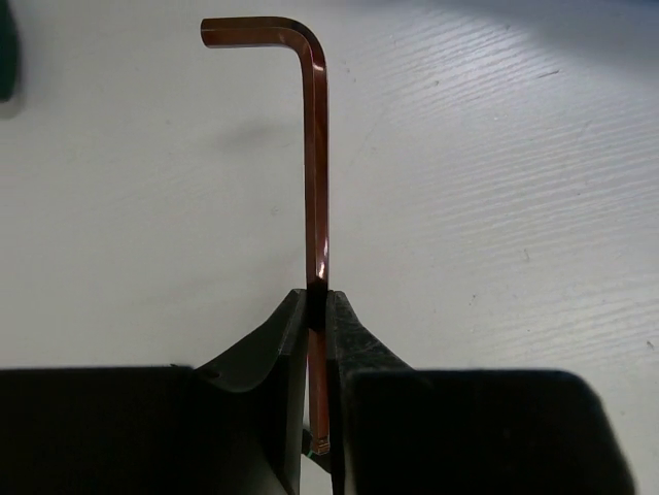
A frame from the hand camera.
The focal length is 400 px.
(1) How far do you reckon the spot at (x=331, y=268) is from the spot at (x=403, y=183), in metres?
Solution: 0.061 m
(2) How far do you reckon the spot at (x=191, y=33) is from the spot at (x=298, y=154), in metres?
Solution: 0.085 m
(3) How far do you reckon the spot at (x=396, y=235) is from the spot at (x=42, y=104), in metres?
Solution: 0.216 m
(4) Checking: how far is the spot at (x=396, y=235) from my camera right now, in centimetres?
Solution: 21.7 cm
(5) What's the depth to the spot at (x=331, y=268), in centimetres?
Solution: 22.5 cm
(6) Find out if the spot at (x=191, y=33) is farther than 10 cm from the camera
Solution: Yes
